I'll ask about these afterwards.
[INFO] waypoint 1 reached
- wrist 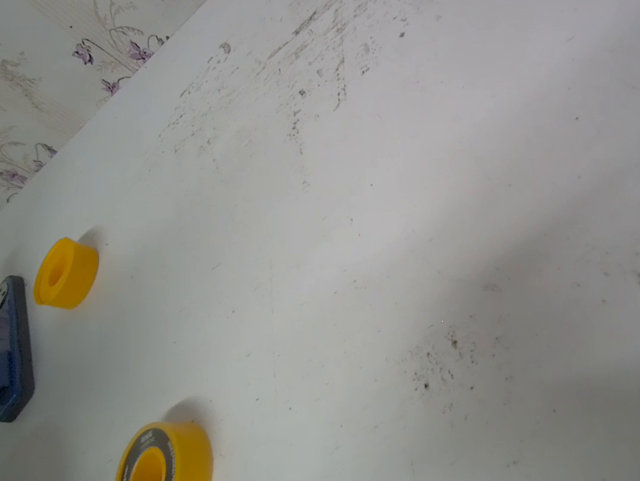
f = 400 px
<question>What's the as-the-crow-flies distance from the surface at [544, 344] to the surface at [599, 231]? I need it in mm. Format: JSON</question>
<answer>{"value_mm": 49}</answer>
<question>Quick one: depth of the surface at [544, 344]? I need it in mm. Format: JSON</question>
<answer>{"value_mm": 141}</answer>
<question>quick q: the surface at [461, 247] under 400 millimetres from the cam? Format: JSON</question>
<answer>{"value": true}</answer>
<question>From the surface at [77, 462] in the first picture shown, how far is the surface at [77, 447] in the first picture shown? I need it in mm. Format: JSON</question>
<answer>{"value_mm": 11}</answer>
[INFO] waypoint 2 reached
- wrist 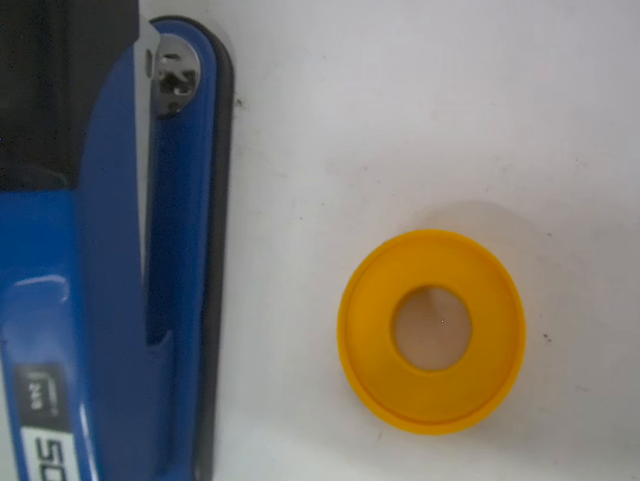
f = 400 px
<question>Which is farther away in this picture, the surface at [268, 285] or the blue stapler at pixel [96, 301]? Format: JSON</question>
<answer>{"value": "surface at [268, 285]"}</answer>
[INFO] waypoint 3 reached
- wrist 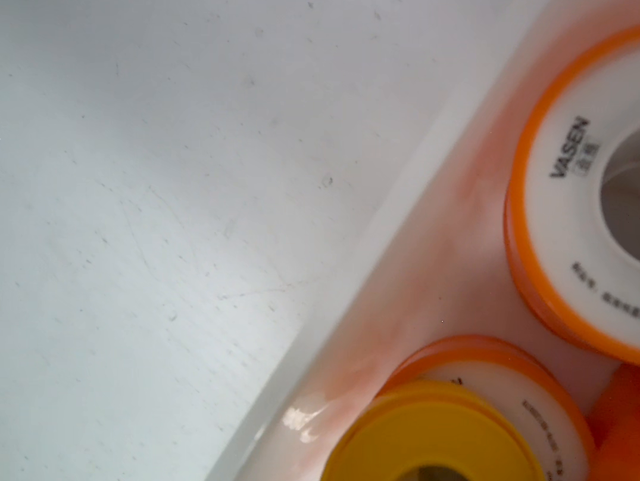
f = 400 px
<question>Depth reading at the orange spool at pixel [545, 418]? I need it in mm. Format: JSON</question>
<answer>{"value_mm": 89}</answer>
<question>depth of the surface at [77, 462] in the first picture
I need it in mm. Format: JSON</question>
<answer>{"value_mm": 315}</answer>
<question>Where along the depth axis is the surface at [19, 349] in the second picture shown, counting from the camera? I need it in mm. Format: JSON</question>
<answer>{"value_mm": 116}</answer>
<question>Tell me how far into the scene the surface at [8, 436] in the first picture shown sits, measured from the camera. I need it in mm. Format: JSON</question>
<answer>{"value_mm": 390}</answer>
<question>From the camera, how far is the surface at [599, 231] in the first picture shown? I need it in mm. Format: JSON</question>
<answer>{"value_mm": 142}</answer>
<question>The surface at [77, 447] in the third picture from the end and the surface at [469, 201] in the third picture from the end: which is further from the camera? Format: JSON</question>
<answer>{"value": "surface at [77, 447] in the third picture from the end"}</answer>
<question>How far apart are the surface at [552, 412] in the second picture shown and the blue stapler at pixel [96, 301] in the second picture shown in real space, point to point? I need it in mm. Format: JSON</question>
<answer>{"value_mm": 133}</answer>
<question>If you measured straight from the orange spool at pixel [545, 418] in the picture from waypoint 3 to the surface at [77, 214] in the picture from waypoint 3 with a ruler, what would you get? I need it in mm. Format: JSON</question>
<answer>{"value_mm": 186}</answer>
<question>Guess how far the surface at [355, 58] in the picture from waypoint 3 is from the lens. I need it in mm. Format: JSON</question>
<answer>{"value_mm": 157}</answer>
